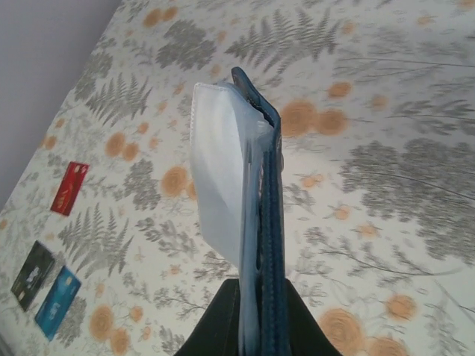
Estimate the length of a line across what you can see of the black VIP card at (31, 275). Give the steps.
Real size ≈ 8.7 cm
Opposite edges: (18, 301), (46, 248)
Apparent size = √((46 − 18)² + (301 − 248)²) = 60 px
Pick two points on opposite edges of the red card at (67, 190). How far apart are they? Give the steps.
Real size ≈ 8.4 cm
Opposite edges: (59, 213), (79, 163)
Apparent size = √((79 − 59)² + (213 − 163)²) = 54 px
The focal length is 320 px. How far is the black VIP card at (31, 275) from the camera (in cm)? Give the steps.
Distance = focal length × real size ÷ apparent size = 320 × 8.7 ÷ 60 = 46.4 cm
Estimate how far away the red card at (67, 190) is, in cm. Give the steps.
Distance = focal length × real size ÷ apparent size = 320 × 8.4 ÷ 54 = 49.8 cm
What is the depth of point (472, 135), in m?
0.274
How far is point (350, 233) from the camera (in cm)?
29.4
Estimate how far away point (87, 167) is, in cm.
50.1
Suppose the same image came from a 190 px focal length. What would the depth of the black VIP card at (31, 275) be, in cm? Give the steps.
Distance = focal length × real size ÷ apparent size = 190 × 8.7 ÷ 60 = 27.5 cm
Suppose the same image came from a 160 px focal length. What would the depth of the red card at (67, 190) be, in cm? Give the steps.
Distance = focal length × real size ÷ apparent size = 160 × 8.4 ÷ 54 = 24.9 cm
